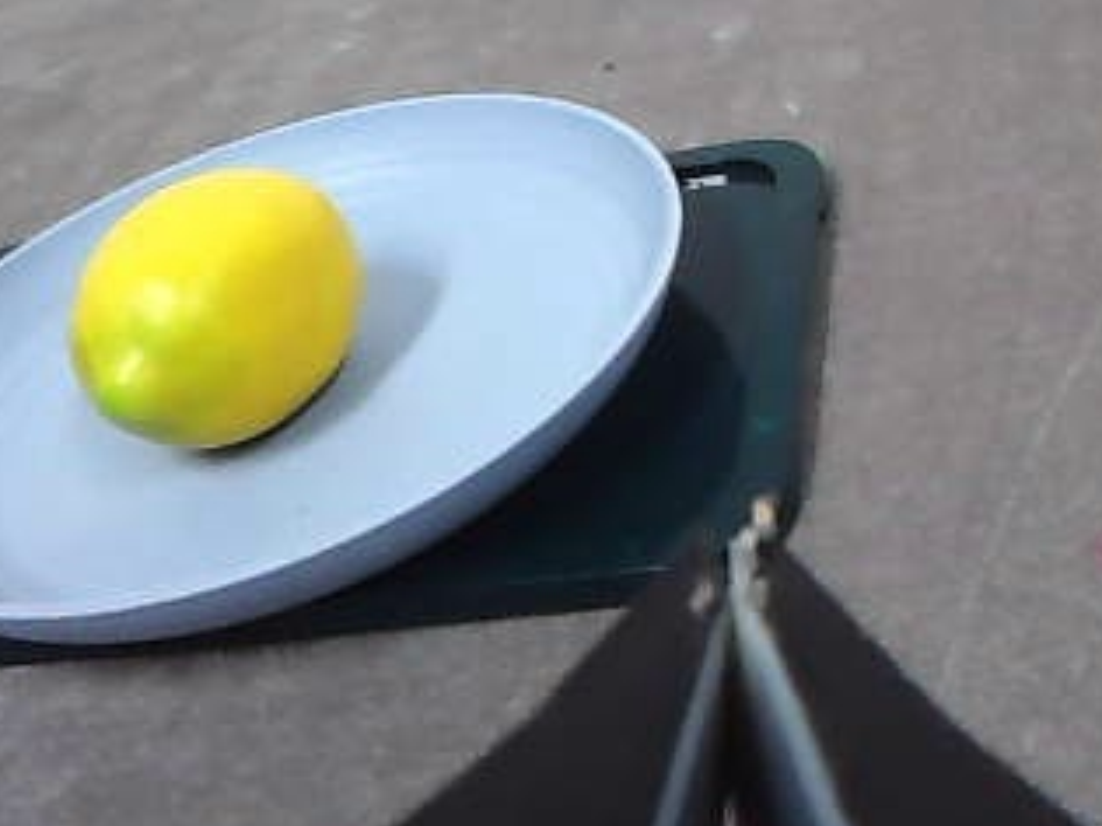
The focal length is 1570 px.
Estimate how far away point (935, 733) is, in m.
0.10
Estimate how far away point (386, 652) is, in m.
0.31
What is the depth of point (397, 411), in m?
0.36
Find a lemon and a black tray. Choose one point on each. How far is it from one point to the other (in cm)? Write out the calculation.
Lemon: pixel (218, 302), depth ≈ 33.0 cm
Black tray: pixel (708, 432), depth ≈ 33.0 cm
Difference in the image plane ≈ 10.6 cm
Depth difference = 33.0 - 33.0 = 0.0 cm
Total distance = √(difference in the image plane² + depth difference²) = √(10.6² + 0.0²) = 10.6 cm
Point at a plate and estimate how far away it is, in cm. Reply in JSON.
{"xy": [512, 222], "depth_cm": 40.6}
